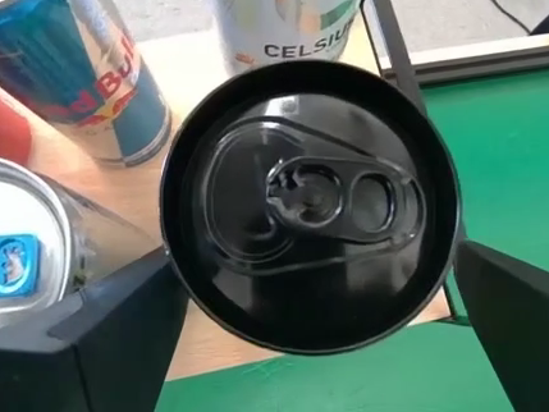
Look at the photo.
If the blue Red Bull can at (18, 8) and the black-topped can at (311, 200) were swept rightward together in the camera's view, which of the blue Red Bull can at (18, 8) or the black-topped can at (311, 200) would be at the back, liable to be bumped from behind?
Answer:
The blue Red Bull can
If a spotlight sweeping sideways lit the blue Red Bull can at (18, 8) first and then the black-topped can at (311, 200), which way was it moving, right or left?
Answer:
Right
